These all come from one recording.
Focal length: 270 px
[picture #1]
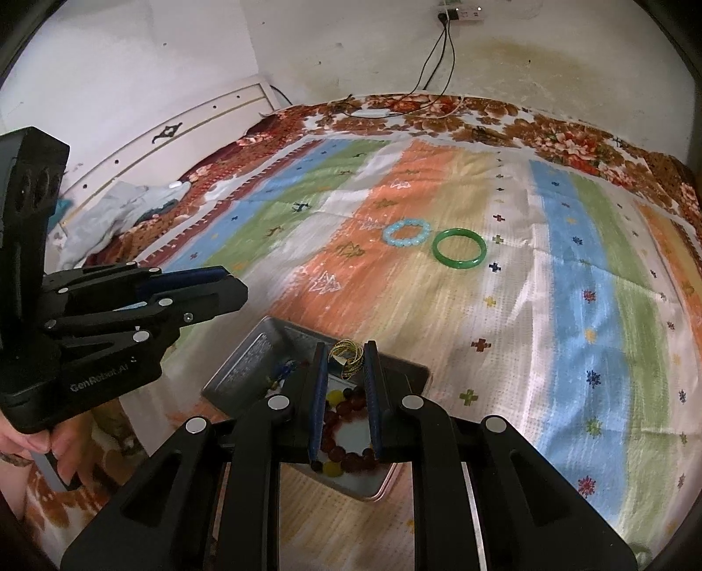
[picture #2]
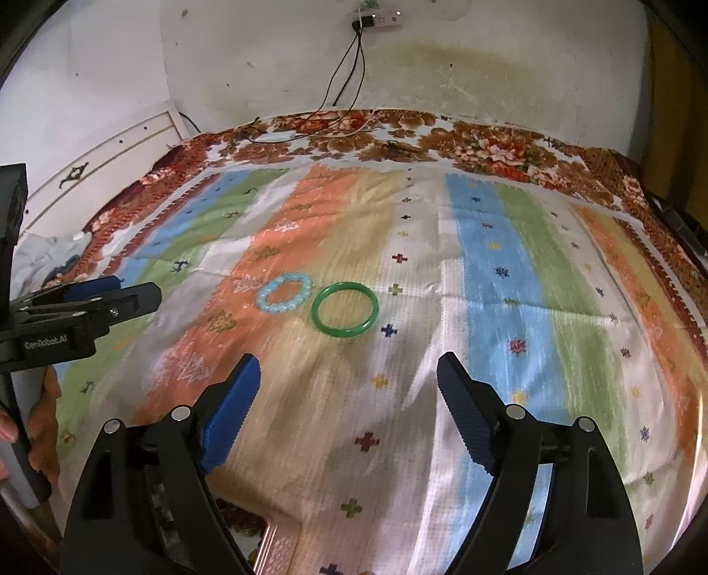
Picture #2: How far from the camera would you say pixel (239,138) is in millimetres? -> 846 millimetres.
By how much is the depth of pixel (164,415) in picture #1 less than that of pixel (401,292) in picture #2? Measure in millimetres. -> 117 millimetres.
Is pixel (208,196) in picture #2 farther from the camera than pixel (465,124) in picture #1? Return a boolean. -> False
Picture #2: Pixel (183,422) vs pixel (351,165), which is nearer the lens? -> Pixel (183,422).
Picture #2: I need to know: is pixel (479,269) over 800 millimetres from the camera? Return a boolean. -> False
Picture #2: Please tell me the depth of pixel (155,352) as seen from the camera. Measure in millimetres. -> 252 millimetres.
